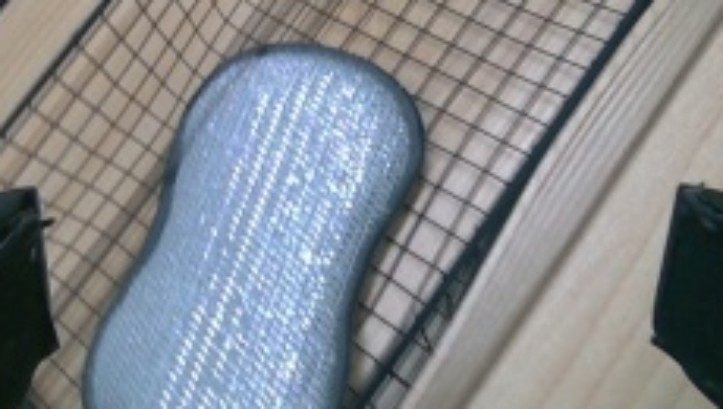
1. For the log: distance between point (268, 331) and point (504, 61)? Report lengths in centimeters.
14.1
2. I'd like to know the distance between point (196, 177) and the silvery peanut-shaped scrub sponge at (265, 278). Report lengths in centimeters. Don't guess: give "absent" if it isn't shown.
4.9
